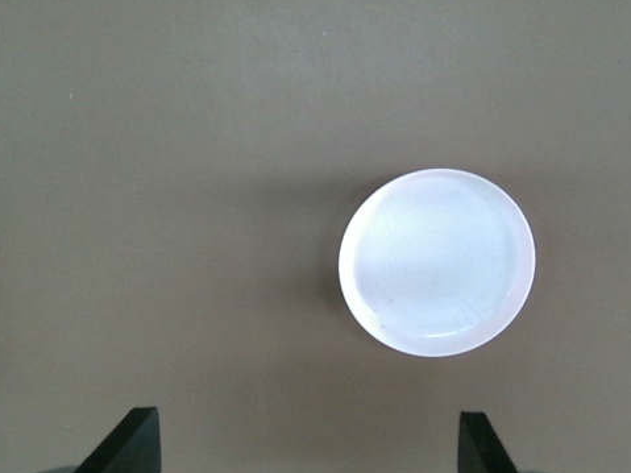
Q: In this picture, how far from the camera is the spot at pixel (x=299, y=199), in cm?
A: 48.8 cm, roughly.
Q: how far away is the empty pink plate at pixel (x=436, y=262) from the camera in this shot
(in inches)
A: Around 19.4 in.
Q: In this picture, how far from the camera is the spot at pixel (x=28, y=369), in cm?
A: 55.3 cm from the camera.
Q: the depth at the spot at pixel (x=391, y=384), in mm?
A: 527 mm or so.
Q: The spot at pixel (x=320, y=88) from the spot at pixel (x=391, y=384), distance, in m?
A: That's roughly 0.304 m.
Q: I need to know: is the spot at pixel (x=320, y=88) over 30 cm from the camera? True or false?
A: true
